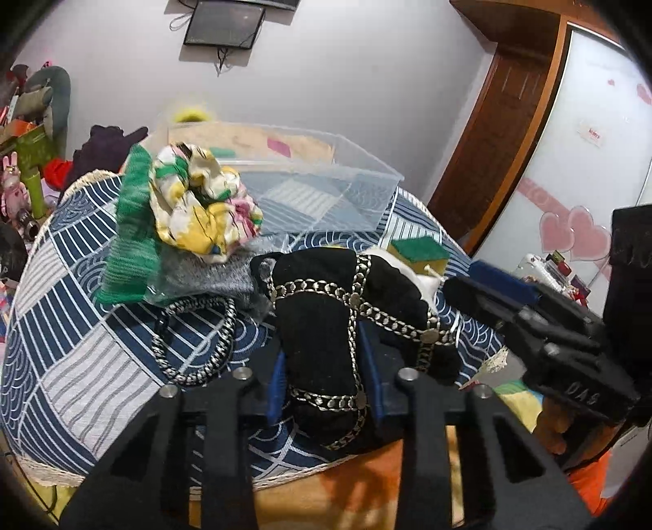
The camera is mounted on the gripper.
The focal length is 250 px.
By what amount is the spot at x=456, y=252 deeper than the spot at x=181, y=283 (inches)? Answer in JSON.
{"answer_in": 6.7}
By what amount is the spot at x=283, y=91 deeper than the spot at x=228, y=244 (inches)? Answer in JSON.
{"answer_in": 44.3}
By what amount is the spot at x=507, y=264 deeper than the spot at x=460, y=405 (inches)? Answer in JSON.
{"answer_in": 40.5}
Distance of the spot at x=368, y=322 from the lens (inches)? Answer in JSON.
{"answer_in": 4.5}
What's the straight distance from the spot at x=368, y=322 over to the spot at x=228, y=244 (inches)? Answer in JSON.
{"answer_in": 3.4}
What's the 3D distance the spot at x=507, y=264 to the spot at x=181, y=283 (inches)? Answer in JSON.
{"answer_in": 56.4}
